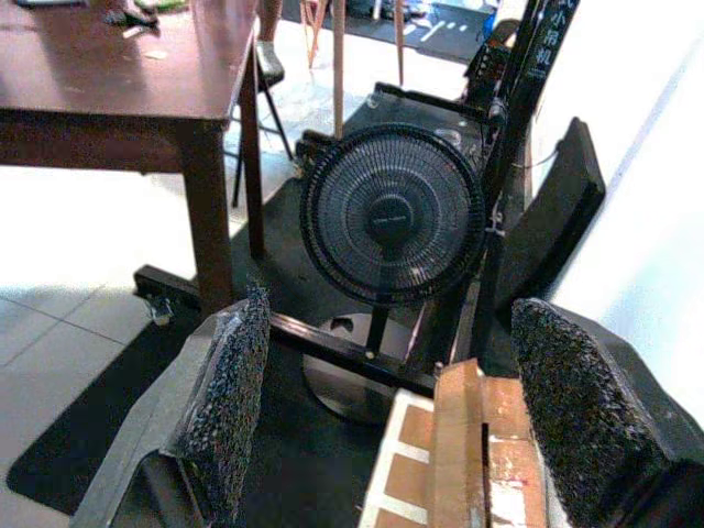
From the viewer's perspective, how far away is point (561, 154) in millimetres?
1347

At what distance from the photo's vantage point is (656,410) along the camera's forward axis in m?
0.071

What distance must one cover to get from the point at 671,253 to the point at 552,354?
0.696m

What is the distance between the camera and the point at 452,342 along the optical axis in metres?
1.065

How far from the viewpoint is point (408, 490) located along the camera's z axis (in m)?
0.759

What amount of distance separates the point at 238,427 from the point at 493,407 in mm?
816

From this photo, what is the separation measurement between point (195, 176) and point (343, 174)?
1.127 feet

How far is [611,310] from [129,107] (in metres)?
0.795

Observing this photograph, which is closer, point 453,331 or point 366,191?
point 366,191

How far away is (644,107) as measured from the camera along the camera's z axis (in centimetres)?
92.0

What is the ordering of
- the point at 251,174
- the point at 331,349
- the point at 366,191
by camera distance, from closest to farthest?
the point at 366,191 < the point at 331,349 < the point at 251,174

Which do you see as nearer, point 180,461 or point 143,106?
point 180,461

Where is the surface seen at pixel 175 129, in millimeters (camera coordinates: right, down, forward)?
(-193, -140, 483)

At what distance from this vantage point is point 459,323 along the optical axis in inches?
42.88

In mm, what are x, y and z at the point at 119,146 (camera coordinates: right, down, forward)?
(-260, -125, 496)

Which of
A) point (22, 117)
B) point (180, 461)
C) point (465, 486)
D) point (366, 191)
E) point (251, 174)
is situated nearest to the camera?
point (180, 461)

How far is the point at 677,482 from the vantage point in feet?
0.214

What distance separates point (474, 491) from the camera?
68.3 centimetres

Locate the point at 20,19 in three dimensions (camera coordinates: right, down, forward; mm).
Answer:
(-517, -371, 698)

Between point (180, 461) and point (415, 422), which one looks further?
point (415, 422)

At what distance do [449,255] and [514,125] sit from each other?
1.162 feet

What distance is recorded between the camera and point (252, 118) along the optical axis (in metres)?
1.120

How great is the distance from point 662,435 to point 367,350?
0.930m
